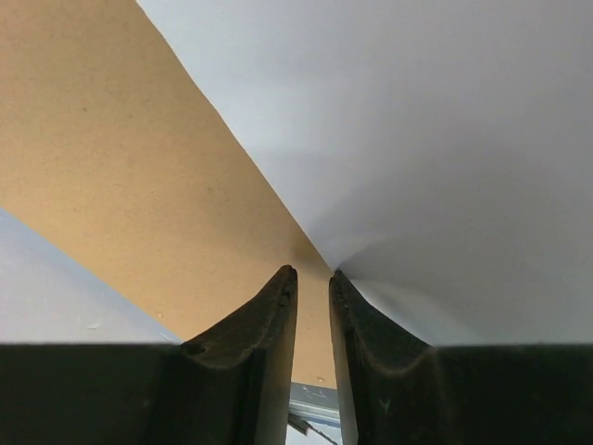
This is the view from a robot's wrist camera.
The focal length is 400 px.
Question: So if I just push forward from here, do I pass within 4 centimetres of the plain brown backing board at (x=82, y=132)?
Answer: no

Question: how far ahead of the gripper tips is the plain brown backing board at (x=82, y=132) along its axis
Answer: roughly 2.3 centimetres

